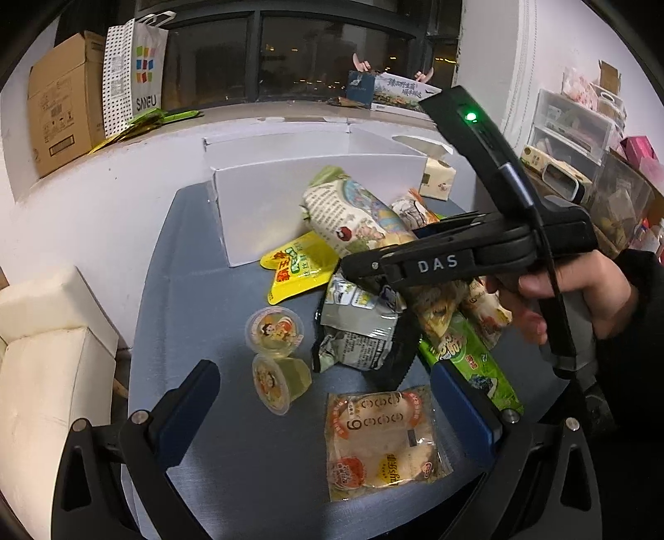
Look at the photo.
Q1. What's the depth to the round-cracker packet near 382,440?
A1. 15 centimetres.

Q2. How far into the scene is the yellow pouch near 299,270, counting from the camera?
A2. 25 centimetres.

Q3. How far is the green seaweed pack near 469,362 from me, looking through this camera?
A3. 20 centimetres.

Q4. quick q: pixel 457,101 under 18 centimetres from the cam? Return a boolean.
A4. True

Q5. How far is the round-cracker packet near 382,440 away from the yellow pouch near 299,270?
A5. 17 centimetres.

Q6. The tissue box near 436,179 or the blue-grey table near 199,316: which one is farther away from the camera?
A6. The tissue box.

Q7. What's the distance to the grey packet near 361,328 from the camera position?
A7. 17 centimetres.

